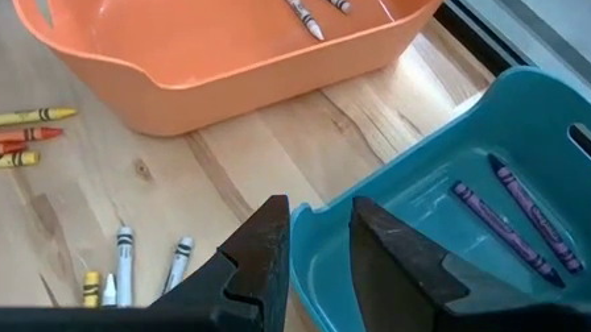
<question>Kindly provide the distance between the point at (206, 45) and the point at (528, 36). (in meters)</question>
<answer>Straight line: 1.510 m.</answer>
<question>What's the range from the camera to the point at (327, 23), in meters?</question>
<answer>I'd say 0.356 m.</answer>
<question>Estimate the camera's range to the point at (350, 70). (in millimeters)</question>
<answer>Close to 312 mm.</answer>
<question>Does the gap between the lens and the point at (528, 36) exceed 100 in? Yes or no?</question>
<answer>no</answer>
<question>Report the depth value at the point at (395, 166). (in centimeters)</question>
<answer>It's about 25.8 cm away.</answer>
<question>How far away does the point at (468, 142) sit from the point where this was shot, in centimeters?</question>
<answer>Estimated at 30.5 cm.</answer>
